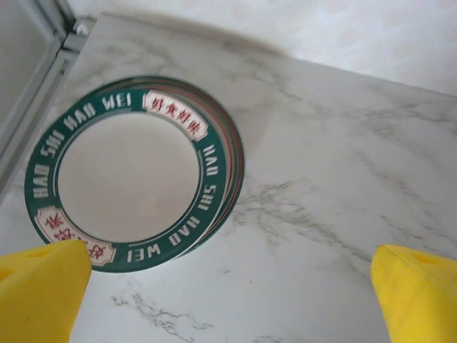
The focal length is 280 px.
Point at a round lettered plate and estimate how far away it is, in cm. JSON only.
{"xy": [126, 176], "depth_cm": 27.4}
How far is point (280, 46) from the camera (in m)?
0.354
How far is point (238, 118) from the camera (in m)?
0.332
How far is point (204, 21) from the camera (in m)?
0.347
